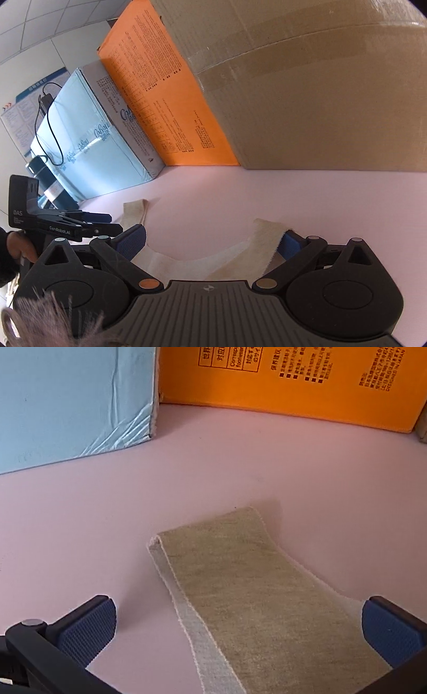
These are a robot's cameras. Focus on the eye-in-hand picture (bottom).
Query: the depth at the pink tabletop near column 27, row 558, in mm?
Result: 176 mm.
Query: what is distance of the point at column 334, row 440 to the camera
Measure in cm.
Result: Roughly 26.2 cm from the viewpoint.
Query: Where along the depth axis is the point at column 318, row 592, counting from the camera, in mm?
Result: I'd say 182 mm.
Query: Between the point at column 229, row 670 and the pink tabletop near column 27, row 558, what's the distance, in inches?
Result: Estimated: 4.3 in.
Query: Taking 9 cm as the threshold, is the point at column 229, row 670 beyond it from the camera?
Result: Yep.
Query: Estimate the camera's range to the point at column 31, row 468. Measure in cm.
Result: 21.3 cm or so.
